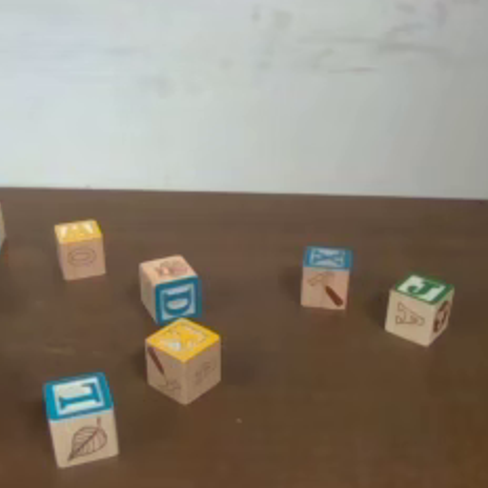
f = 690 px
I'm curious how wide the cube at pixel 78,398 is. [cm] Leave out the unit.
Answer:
3.0
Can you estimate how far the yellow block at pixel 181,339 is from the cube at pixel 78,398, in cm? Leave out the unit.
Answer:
6.7
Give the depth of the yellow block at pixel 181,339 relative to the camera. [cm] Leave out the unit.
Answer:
37.2
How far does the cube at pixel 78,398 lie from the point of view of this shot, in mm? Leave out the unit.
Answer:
330
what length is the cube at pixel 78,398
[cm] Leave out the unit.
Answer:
4.2
